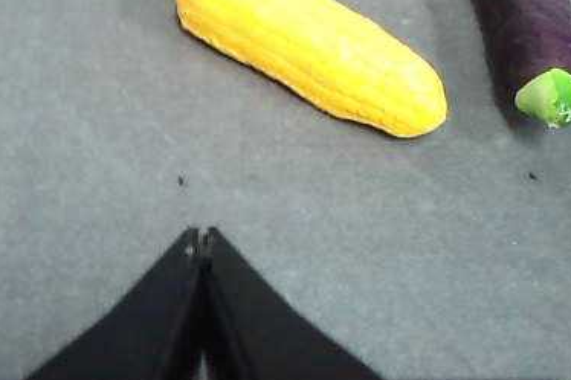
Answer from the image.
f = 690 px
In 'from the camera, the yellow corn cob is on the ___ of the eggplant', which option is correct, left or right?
Left.

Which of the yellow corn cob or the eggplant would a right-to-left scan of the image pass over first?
The eggplant.

